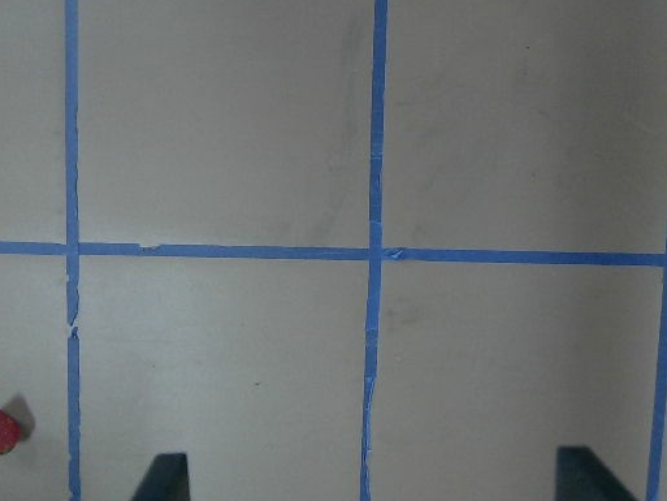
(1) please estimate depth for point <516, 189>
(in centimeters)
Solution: 47.4 cm
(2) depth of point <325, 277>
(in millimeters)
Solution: 480 mm
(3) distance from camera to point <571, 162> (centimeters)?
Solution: 47.2 cm
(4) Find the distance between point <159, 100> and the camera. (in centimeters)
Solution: 46.7 cm
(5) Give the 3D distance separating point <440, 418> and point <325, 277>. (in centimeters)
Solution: 14.7 cm
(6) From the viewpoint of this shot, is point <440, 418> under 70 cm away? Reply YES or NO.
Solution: YES
